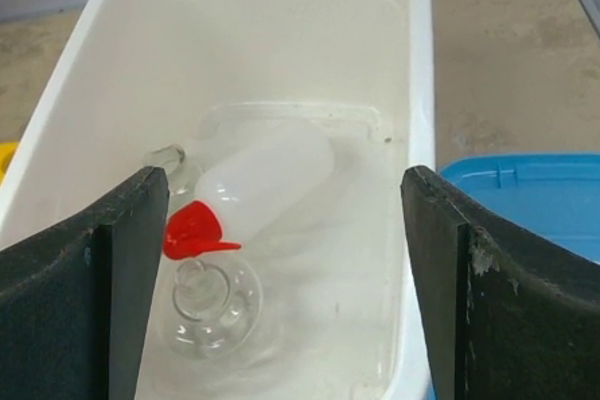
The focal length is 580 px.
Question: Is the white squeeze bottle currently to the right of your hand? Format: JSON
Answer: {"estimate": false}

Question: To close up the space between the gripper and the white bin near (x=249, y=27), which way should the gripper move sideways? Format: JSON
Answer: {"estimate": "left"}

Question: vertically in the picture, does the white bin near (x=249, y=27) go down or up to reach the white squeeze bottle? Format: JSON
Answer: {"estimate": "down"}

